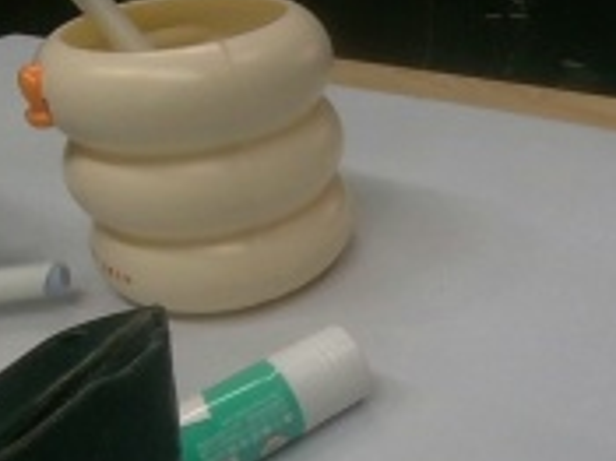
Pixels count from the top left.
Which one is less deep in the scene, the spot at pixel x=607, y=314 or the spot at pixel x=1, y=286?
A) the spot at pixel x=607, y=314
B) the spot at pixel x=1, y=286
A
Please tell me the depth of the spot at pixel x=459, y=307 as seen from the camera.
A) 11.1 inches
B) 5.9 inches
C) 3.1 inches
A
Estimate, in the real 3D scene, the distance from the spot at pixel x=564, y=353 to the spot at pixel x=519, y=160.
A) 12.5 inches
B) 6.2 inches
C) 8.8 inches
B
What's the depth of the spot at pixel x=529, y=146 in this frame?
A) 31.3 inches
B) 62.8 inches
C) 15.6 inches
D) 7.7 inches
C
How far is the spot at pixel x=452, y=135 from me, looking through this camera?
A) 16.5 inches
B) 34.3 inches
A
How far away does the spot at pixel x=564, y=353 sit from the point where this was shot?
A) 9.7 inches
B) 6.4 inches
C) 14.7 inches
A
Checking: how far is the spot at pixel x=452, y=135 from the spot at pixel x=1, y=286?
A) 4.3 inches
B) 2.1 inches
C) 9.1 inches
C
